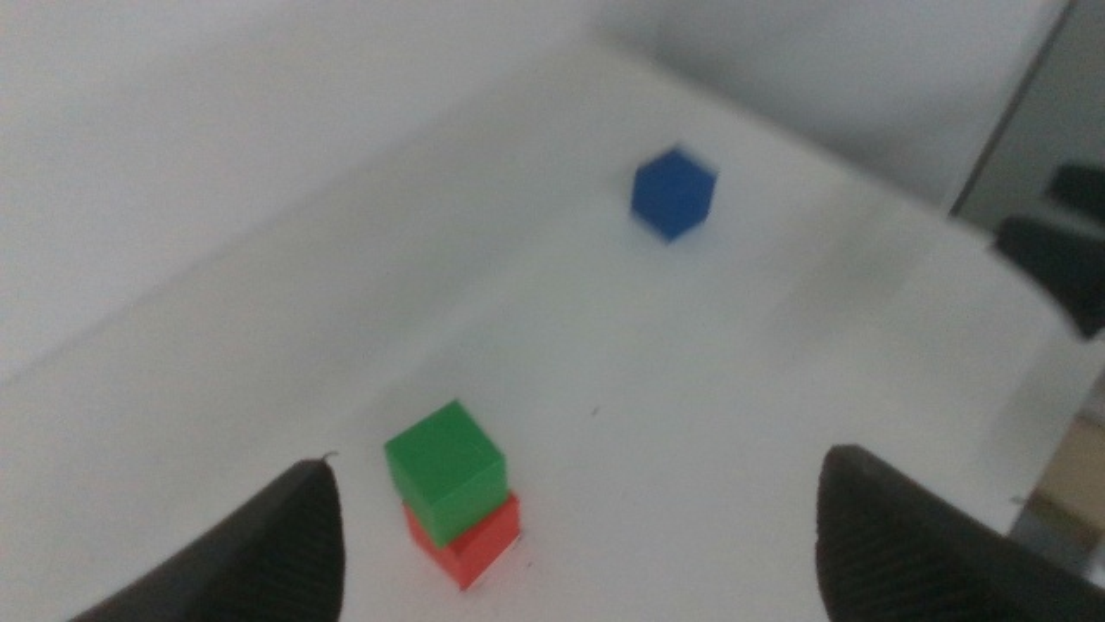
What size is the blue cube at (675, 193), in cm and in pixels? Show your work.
Actual size ~ 7.2 cm
Endpoints: (642, 166), (705, 218)
Size in pixels = sqrt((705 - 642)**2 + (218 - 166)**2) = 82 px
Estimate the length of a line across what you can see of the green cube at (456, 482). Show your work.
Actual size ~ 6.8 cm
Endpoints: (416, 424), (481, 518)
Size in pixels = sqrt((481 - 416)**2 + (518 - 424)**2) = 114 px
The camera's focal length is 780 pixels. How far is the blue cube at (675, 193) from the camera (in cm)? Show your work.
Depth = focal length * actual size / size in pixels = 780 * 7.2 / 82 = 68.5 cm
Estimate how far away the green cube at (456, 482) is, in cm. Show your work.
Depth = focal length * actual size / size in pixels = 780 * 6.8 / 114 = 46.5 cm
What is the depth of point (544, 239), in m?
0.69
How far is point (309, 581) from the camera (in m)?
0.10
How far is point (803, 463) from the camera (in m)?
0.54
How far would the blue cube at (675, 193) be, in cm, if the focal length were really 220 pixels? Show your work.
Depth = focal length * actual size / size in pixels = 220 * 7.2 / 82 = 19.3 cm
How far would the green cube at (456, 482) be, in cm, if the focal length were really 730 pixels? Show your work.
Depth = focal length * actual size / size in pixels = 730 * 6.8 / 114 = 43.5 cm
